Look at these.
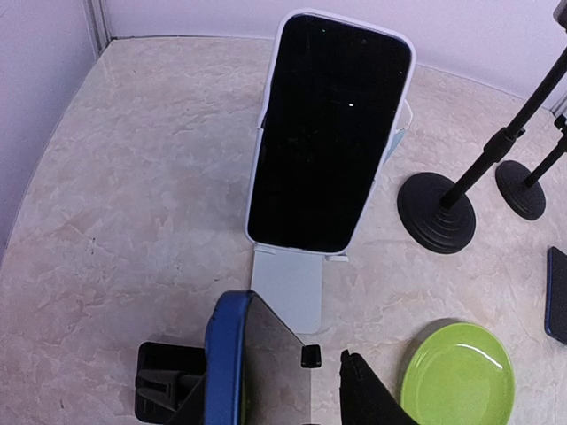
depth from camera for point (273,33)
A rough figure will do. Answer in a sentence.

Its depth is about 0.55 m.

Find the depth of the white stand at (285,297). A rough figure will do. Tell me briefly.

Estimated at 0.28 m.

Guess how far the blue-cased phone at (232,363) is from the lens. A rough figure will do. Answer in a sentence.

The blue-cased phone at (232,363) sits about 0.06 m away.

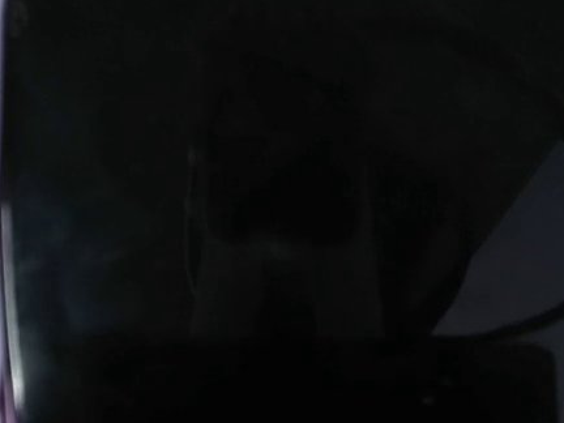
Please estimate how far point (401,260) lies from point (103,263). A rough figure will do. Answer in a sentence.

They're about 0.03 m apart.

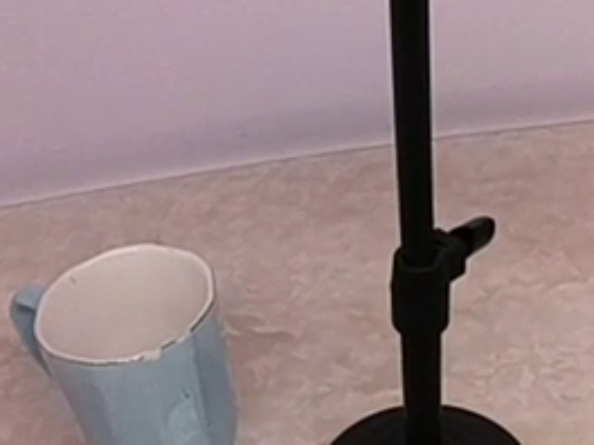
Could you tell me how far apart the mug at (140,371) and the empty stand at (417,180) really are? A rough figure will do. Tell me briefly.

Approximately 0.14 m.

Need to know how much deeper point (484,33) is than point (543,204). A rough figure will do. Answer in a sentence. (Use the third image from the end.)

It's 0.11 m farther away.

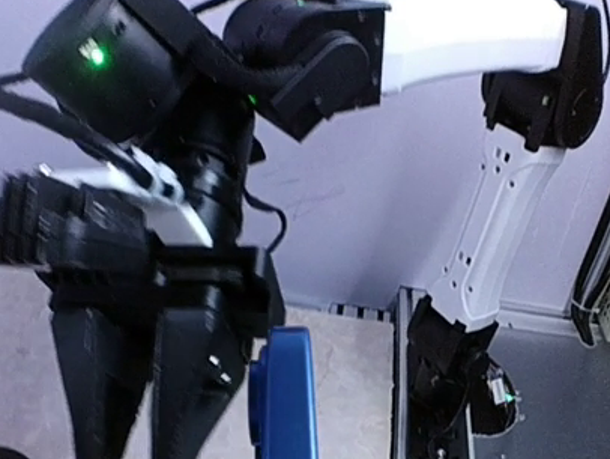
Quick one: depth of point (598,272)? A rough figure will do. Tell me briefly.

Close to 0.70 m.

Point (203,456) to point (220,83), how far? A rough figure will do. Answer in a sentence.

I'd say 0.40 m.

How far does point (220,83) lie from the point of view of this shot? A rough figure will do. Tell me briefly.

Around 0.26 m.

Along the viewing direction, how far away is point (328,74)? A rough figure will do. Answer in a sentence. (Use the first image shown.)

It's roughly 0.15 m from the lens.

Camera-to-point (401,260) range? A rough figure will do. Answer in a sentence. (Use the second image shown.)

I'd say 0.08 m.

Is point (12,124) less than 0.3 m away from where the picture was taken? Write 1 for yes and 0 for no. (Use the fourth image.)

0

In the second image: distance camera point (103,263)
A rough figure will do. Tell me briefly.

Estimated at 0.08 m.

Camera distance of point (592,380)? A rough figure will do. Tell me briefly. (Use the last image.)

Roughly 0.64 m from the viewpoint.

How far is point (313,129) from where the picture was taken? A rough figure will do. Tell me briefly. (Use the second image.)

Roughly 0.07 m from the viewpoint.

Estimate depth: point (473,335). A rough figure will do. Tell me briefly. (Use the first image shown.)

0.27 m or so.

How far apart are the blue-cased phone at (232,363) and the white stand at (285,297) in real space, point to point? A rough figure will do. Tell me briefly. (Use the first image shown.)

Estimated: 0.23 m.

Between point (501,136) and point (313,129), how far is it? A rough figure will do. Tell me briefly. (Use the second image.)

About 0.02 m.

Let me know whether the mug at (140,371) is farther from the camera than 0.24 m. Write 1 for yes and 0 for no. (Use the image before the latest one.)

1

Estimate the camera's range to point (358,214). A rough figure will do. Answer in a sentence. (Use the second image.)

Point (358,214) sits about 0.08 m away.

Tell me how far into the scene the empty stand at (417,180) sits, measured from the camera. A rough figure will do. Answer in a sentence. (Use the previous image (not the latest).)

The empty stand at (417,180) sits about 0.26 m away.

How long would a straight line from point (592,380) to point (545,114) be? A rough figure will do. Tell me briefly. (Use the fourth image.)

About 0.45 m apart.

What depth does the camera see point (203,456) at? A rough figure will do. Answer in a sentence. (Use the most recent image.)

The camera is 0.51 m from point (203,456).

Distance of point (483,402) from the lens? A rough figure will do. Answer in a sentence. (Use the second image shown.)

I'd estimate 0.08 m.

